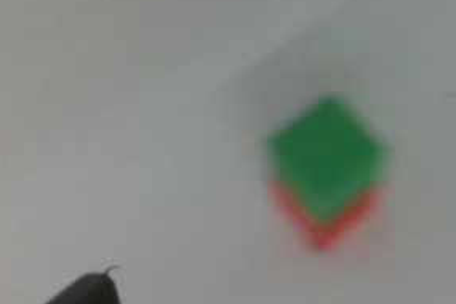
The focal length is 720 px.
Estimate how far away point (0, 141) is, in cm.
53.9
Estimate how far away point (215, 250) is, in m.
0.498
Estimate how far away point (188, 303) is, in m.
0.482
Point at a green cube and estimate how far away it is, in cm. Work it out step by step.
Location: (327, 152)
Endpoints: (295, 120), (359, 195)
Apparent span = √((359 - 295)² + (195 - 120)²) = 99 px
Actual span ≈ 5.7 cm
Distance = focal length × actual span / apparent span = 720 × 5.7 / 99 = 41.5 cm
